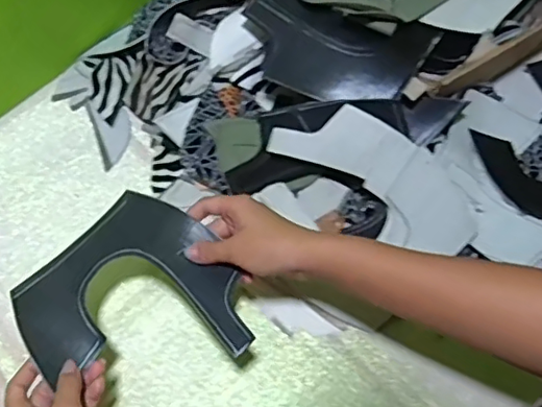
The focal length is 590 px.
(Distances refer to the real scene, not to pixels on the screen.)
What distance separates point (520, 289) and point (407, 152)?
0.615ft

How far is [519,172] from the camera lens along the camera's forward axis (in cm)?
66.4

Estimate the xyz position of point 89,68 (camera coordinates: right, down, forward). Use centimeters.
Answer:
(-22.1, -16.3, 68.8)

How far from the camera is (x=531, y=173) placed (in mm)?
671

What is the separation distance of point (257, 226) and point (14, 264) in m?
0.30

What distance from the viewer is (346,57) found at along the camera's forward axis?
1.938 ft

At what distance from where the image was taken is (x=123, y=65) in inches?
27.08

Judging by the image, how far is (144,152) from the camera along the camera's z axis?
667 mm

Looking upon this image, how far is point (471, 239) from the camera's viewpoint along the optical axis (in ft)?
2.01

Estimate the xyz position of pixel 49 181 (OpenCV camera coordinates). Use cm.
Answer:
(-25.3, -2.6, 65.0)

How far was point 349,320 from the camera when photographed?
601 mm

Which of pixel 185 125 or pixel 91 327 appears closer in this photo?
pixel 91 327

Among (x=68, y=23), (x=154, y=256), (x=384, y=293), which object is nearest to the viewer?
(x=384, y=293)

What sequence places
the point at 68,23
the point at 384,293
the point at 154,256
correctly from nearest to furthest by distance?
the point at 384,293 < the point at 154,256 < the point at 68,23

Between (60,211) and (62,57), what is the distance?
0.19 m

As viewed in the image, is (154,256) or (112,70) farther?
(112,70)

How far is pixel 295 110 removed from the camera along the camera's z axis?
1.920 feet

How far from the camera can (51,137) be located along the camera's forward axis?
66.5cm

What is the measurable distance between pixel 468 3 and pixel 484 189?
199 millimetres

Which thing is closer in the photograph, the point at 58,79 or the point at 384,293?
the point at 384,293

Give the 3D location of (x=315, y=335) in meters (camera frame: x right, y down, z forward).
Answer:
(0.040, 0.128, 0.602)

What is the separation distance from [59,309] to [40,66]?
322 mm

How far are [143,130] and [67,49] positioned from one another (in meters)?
0.14
